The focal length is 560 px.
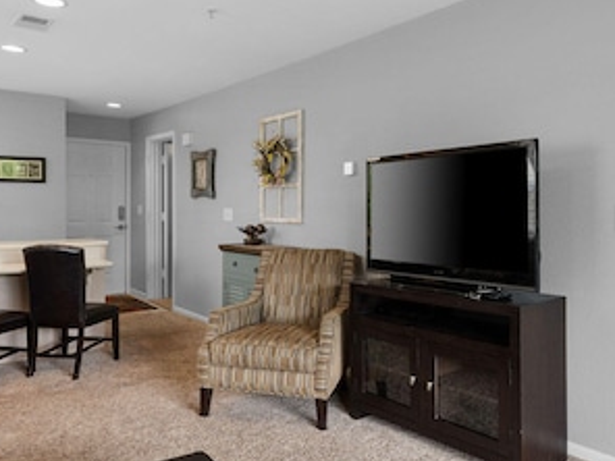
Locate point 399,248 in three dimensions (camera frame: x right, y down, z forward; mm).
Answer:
(529, 91, 3113)

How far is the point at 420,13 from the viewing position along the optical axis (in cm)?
332

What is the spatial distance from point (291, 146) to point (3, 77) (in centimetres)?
282

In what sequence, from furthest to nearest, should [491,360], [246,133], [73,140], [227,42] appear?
1. [73,140]
2. [246,133]
3. [227,42]
4. [491,360]

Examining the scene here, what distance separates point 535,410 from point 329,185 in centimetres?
220

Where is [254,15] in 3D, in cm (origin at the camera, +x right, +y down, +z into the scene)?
(-32, -135, 342)

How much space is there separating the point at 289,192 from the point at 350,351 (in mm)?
1751

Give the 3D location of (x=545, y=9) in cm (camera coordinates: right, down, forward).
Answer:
(120, -111, 268)

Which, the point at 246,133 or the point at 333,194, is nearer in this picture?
the point at 333,194

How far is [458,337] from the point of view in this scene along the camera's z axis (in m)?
2.62

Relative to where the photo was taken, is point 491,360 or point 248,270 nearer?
point 491,360

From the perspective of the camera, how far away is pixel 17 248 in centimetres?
441

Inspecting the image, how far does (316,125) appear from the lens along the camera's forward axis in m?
4.24

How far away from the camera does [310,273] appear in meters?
3.58

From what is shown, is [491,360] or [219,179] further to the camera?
[219,179]

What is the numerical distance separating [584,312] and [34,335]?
11.7 ft

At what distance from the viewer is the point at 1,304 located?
4.49 metres

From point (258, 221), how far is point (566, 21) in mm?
3053

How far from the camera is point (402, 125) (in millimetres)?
3506

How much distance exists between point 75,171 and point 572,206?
6196 mm

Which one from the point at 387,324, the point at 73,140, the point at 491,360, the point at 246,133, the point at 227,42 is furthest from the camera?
the point at 73,140

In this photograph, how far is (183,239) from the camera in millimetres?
6219

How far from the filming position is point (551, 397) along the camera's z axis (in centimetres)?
255
